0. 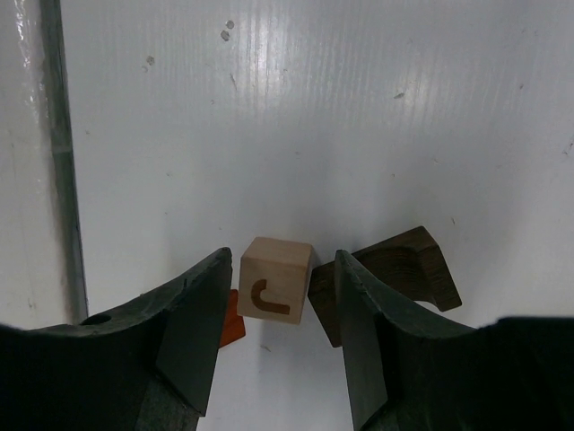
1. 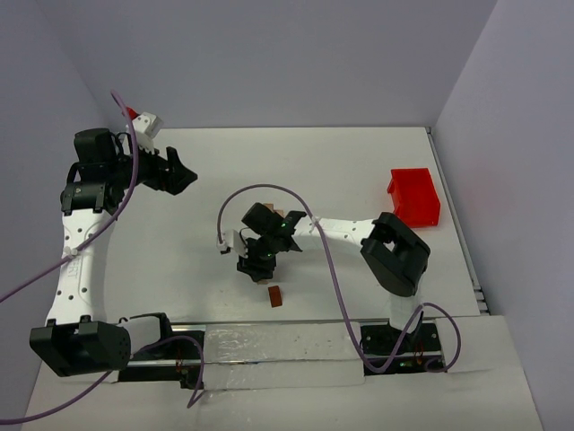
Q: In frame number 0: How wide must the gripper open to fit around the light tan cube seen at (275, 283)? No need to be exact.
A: Around 30 mm.
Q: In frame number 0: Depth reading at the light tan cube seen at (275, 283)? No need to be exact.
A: Around 155 mm.
